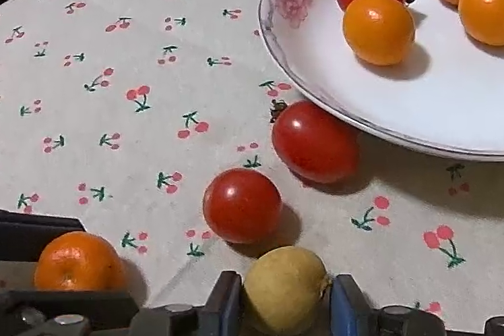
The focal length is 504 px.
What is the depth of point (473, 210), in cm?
19.1
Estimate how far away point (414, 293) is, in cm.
17.3
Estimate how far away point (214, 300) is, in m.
0.12
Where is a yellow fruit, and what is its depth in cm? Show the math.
Position in the image: (283, 291)
Edge pixels: (268, 335), (297, 246)
Apparent size = sqrt((297 - 268)^2 + (335 - 246)^2) = 94 px
Real size ≈ 2.7 cm
Distance = focal length * real size / apparent size = 504 * 2.7 / 94 = 14.5 cm
